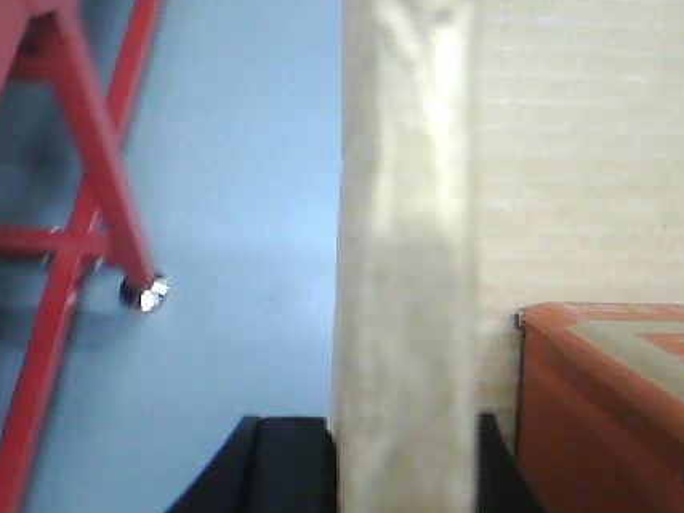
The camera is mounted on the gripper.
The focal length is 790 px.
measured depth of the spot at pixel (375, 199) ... 84 mm
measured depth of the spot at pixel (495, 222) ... 262 mm
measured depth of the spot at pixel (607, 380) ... 224 mm
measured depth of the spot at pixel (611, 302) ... 261 mm
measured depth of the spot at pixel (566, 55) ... 259 mm
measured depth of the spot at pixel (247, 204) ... 1055 mm
